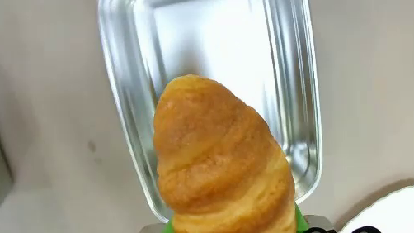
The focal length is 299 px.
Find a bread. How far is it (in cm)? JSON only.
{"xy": [224, 191], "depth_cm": 9.5}
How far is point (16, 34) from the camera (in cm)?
20.5
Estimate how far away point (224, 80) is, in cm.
23.0
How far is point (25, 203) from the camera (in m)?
0.256
